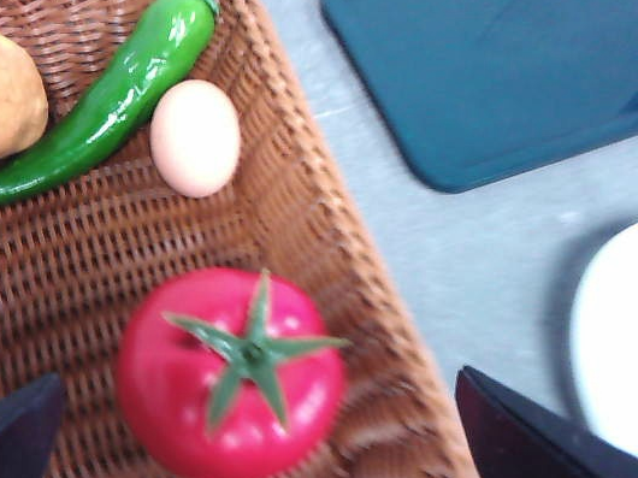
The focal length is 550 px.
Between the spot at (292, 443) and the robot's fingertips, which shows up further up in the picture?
The robot's fingertips are further up in the picture.
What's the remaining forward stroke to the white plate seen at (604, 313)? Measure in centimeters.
14.8 cm from the fingertips.
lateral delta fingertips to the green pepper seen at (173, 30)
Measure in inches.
My estimate is 1.7 in to the left.
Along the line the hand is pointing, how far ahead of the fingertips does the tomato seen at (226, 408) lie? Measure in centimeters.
I'd say 3.8 cm.
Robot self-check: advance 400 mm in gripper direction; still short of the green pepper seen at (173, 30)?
No
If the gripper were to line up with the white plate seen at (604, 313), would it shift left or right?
Going by the photo, right.
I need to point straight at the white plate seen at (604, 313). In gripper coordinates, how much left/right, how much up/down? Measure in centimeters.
Shift 17.4 cm to the right and 5.6 cm down.
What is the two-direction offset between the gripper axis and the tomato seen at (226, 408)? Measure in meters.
The in-plane displacement from the gripper axis to the tomato seen at (226, 408) amounts to 0.012 m to the left and 0.035 m down.
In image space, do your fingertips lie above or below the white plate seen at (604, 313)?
In the frame, the fingertips are below the white plate seen at (604, 313).
